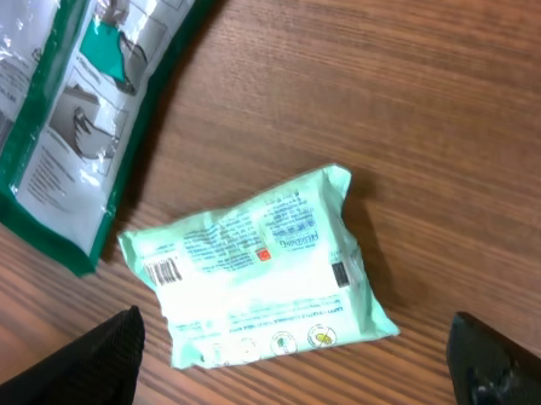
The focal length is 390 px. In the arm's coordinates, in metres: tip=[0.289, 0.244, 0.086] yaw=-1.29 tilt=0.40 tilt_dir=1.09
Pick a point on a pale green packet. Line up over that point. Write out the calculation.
Pale green packet: at (252, 267)
Going straight down, the gripper lands at: (349, 242)
Gap right in the image ≈ -0.044 m
Gap up in the image ≈ -0.015 m
Image right, in the arm's axes = (cos(yaw), sin(yaw)) = (cos(-1.29), sin(-1.29)) = (0.277, -0.961)
Image up, in the arm's axes = (-sin(yaw), cos(yaw)) = (0.961, 0.277)
Move = gap right · image right + gap up · image up = -0.044 · (0.277, -0.961) + (-0.015) · (0.961, 0.277) = (-0.027, 0.038) m
Goal = tip + move = (0.289, 0.244) + (-0.027, 0.038) = (0.262, 0.282) m
Distance to move = √((-0.027)² + 0.038²) = 0.047 m
Lined up before moving (within 0.02 m)? 0.047 ≥ 0.02, so no
